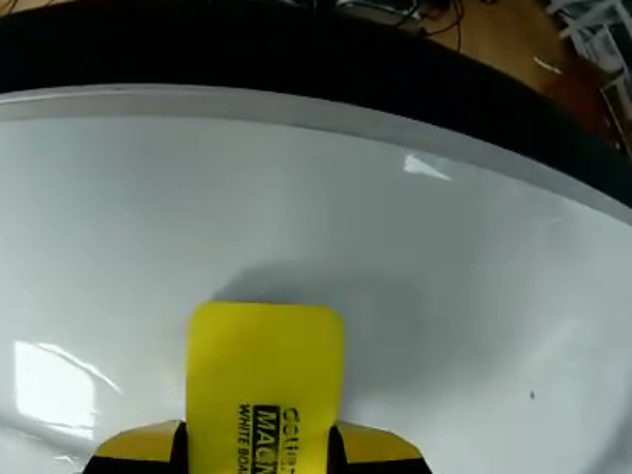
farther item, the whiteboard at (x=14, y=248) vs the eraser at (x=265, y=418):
whiteboard
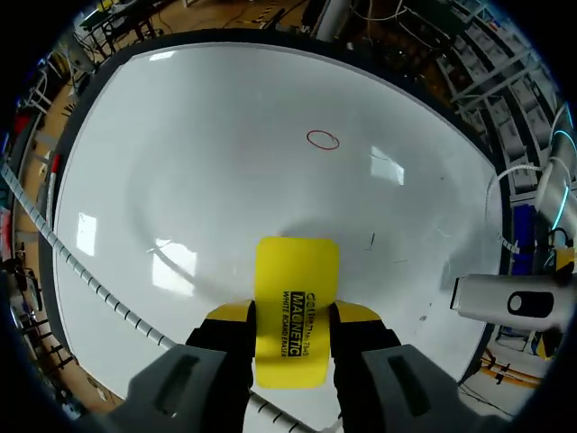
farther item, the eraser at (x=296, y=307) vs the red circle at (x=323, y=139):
red circle
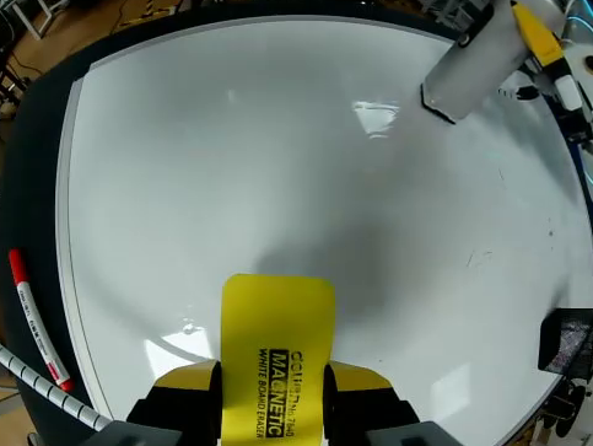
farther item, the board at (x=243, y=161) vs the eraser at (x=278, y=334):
board
